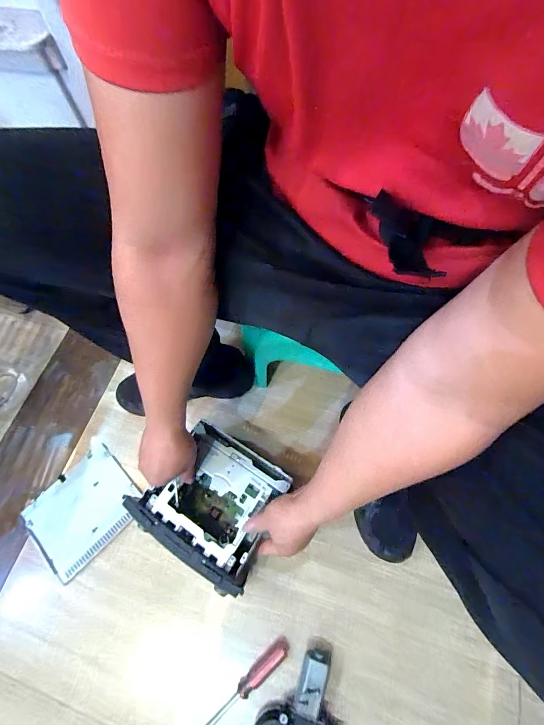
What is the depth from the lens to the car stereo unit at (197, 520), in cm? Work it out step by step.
Edges: (126, 497), (242, 593)
True size parallel to the image plane ≈ 24.0 cm
Apparent size = √((242 − 126)² + (593 − 497)²) = 151 px
Focal length ≈ 340 px
Depth = focal length × true size ÷ apparent size = 340 × 24.0 ÷ 151 = 54.0 cm
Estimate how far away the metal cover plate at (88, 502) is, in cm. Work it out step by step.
Edges: (40, 551), (123, 468)
True size parallel to the image plane ≈ 21.5 cm
Apparent size = √((123 − 40)² + (551 − 468)²) = 117 px
Depth = focal length × true size ÷ apparent size = 340 × 21.5 ÷ 117 = 62.5 cm
